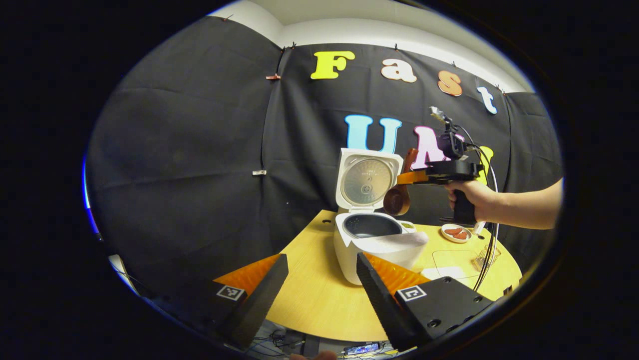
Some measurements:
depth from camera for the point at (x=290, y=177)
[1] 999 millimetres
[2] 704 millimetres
[1] 999 millimetres

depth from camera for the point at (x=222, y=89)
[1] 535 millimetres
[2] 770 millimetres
[1] 535 millimetres

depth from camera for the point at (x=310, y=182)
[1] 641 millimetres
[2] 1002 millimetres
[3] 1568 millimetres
[2] 1002 millimetres

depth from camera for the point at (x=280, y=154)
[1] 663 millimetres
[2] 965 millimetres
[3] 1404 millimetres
[2] 965 millimetres

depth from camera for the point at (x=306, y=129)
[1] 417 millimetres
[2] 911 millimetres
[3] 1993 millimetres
[2] 911 millimetres

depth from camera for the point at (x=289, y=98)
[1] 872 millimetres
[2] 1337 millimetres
[1] 872 millimetres

